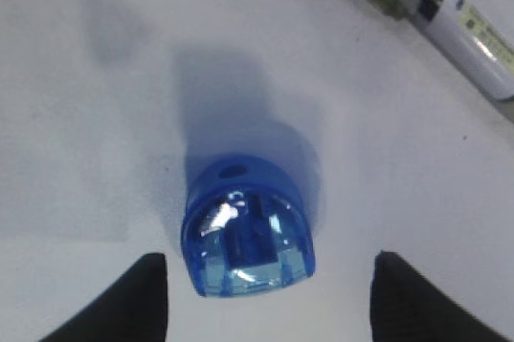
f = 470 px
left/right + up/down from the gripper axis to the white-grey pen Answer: right by 5.0 centimetres, then up by 5.9 centimetres
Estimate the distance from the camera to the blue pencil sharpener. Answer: about 12.6 centimetres
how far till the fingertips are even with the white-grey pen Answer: about 1.8 centimetres
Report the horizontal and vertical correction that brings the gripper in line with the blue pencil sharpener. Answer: left by 0.6 centimetres, then up by 0.9 centimetres
